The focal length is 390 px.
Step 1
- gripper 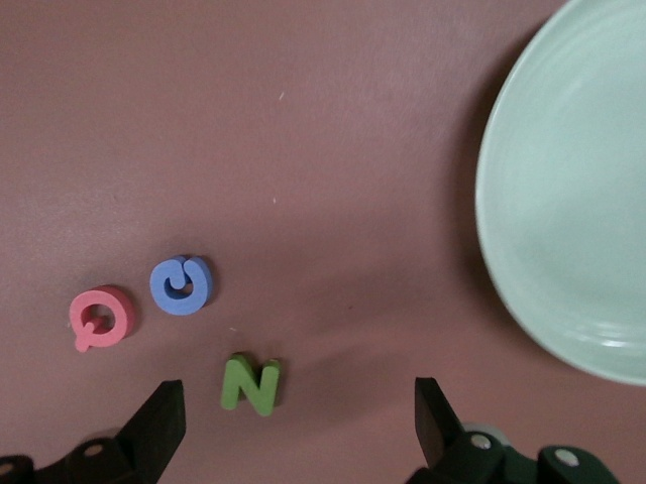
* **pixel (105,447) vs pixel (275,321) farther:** Pixel (275,321)
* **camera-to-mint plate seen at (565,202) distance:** 19.8 centimeters
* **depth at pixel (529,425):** 22.4 centimeters
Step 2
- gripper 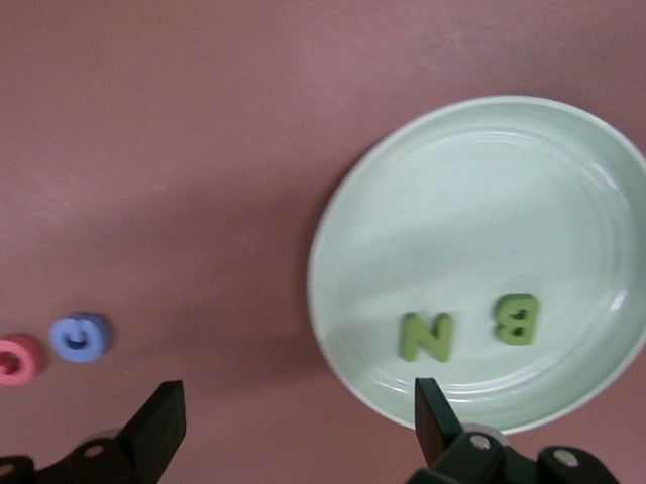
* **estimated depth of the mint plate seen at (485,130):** 21.0 centimeters
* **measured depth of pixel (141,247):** 23.5 centimeters
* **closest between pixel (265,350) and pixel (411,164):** Pixel (411,164)
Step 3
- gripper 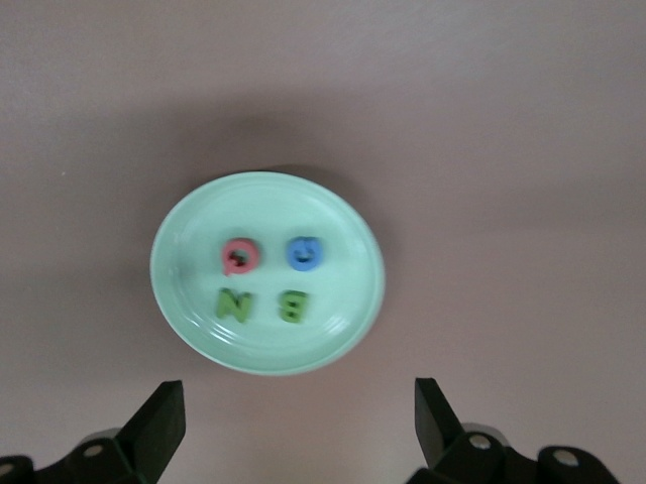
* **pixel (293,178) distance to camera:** 30.0 centimeters
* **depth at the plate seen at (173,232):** 32.5 centimeters
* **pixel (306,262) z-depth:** 34.5 centimeters
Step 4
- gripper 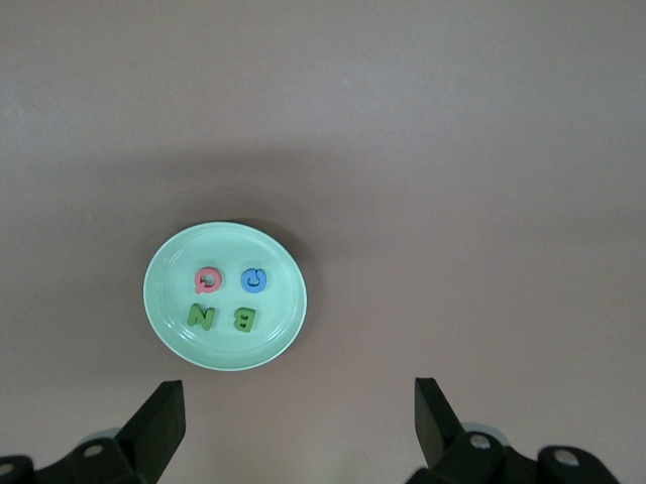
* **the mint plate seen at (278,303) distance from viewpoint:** 50.3 centimeters
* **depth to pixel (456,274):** 50.3 centimeters
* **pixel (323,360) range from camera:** 53.3 centimeters
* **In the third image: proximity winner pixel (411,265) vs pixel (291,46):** Pixel (291,46)
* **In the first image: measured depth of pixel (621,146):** 19.3 centimeters
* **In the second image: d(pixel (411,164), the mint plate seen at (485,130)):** 4.3 centimeters
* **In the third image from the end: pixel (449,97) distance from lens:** 21.3 centimeters
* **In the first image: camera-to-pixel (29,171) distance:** 20.5 centimeters
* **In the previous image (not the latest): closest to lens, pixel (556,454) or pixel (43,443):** Pixel (556,454)
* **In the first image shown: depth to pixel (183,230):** 20.9 centimeters
